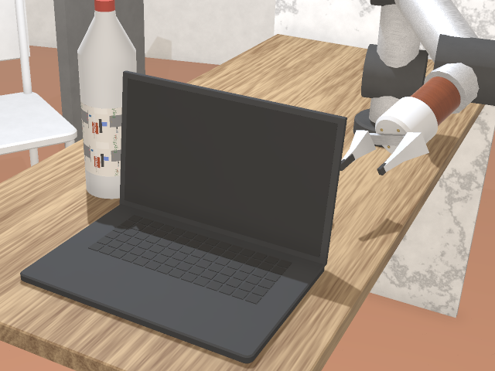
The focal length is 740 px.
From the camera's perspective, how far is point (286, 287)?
38.33 inches

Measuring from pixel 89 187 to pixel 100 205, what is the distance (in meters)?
0.046

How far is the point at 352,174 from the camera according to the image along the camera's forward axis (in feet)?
4.324

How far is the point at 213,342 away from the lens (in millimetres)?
867

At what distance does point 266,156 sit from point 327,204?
0.106 metres

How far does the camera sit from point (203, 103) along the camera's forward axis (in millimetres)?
1038

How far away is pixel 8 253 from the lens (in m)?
1.041

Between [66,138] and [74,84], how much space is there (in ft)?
1.607

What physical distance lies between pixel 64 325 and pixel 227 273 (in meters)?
0.222

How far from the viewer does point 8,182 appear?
48.67 inches

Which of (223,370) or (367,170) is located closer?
(223,370)

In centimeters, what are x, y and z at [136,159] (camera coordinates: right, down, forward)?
(-16.7, -3.9, 112.0)

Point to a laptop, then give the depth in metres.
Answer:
(207, 217), 1.092 metres

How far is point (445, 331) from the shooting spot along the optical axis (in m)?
2.186

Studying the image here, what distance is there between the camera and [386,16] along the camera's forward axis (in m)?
1.339

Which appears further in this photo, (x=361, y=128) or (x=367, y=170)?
(x=361, y=128)

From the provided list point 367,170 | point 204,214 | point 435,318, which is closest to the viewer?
point 204,214

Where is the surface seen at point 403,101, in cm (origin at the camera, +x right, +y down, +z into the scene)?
(23.4, -12.6, 111.6)
